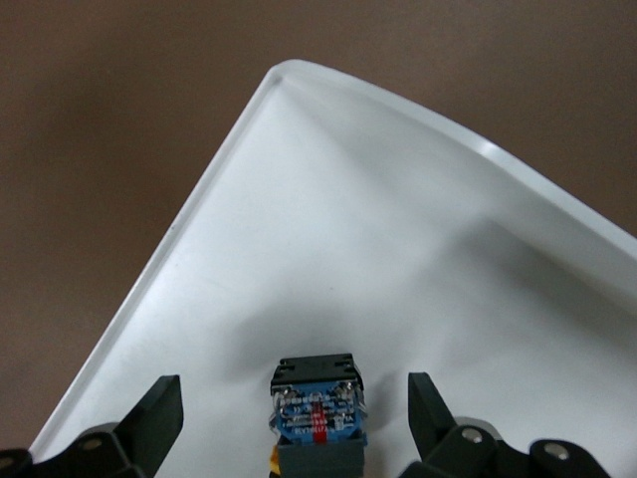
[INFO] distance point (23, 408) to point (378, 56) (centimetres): 49
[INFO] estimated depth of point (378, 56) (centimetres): 36
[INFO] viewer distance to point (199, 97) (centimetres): 36
